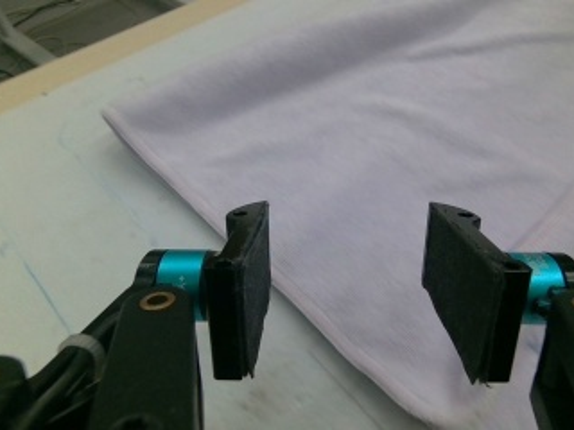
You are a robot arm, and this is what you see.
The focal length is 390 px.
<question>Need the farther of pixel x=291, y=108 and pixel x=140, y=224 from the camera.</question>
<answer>Pixel x=291, y=108 is the farther one.</answer>
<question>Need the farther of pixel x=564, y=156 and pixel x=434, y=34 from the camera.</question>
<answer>Pixel x=434, y=34 is the farther one.</answer>
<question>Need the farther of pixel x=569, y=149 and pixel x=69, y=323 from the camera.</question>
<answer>Pixel x=569, y=149 is the farther one.</answer>
